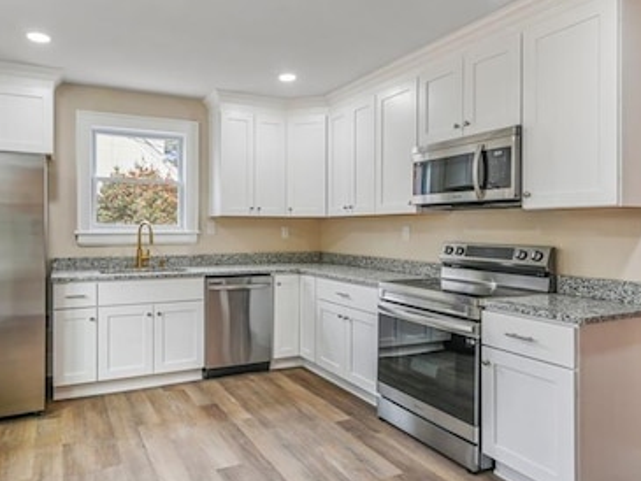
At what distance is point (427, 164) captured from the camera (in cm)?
333

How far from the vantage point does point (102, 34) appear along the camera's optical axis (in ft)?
9.02

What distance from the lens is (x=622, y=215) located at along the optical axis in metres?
2.67

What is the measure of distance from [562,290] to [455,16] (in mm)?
1691

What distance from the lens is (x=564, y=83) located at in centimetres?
257

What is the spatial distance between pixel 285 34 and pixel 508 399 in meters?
2.40

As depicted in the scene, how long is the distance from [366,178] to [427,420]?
6.20 feet

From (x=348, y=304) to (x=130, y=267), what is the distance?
1.88 metres

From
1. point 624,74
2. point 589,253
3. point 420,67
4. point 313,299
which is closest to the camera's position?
point 624,74

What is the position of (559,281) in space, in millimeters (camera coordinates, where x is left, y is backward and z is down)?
(-1340, -2970, 227)

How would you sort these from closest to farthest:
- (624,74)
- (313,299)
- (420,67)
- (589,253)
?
(624,74), (589,253), (420,67), (313,299)

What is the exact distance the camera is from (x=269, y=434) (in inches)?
117

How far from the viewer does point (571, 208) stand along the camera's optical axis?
265cm

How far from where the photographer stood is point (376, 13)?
2719mm

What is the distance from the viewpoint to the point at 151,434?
286 cm

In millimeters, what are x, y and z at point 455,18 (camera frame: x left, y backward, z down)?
(-767, -2842, -1307)

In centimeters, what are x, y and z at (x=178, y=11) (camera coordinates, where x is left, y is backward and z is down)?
(81, -252, -130)

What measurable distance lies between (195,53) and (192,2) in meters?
0.76

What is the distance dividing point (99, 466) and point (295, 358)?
213 centimetres

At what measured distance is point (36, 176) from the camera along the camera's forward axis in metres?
2.98

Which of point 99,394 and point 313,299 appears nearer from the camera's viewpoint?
point 99,394

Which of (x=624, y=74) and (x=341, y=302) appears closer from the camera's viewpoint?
(x=624, y=74)

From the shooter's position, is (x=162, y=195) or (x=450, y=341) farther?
(x=162, y=195)
